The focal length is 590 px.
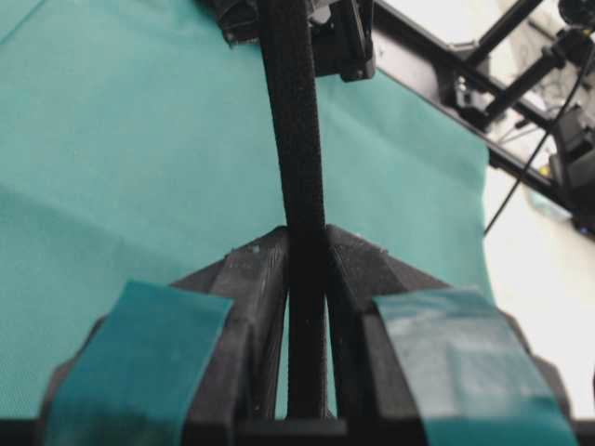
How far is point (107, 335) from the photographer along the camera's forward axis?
75 mm

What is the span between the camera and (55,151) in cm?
35.3

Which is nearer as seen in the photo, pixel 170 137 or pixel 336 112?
pixel 170 137

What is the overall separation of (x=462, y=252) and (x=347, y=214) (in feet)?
0.445

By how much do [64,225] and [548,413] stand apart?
1.008 feet

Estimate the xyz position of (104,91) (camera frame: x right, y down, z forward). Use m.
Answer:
(-0.125, -0.087, 0.404)

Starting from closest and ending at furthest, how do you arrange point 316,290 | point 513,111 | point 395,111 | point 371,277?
1. point 371,277
2. point 316,290
3. point 395,111
4. point 513,111

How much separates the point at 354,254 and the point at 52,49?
354 mm

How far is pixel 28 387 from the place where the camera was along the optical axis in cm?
27.1

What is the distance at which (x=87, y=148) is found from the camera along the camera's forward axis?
36.8cm

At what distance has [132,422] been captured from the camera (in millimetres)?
62

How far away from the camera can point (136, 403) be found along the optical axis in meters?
0.063

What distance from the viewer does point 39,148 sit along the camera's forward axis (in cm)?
34.8

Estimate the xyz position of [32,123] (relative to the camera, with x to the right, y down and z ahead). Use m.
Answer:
(-0.154, -0.057, 0.356)

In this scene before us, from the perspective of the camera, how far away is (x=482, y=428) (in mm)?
61

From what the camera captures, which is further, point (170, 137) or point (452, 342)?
point (170, 137)

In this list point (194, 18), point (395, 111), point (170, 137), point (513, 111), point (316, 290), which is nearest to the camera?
point (316, 290)

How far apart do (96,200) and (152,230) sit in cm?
3.7

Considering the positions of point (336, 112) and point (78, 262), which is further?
point (336, 112)

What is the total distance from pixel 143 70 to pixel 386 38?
1.387ft

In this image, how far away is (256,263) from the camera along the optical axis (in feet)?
0.371

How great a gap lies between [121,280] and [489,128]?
1.970 feet

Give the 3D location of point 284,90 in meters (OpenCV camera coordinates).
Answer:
(-0.001, -0.027, 0.125)
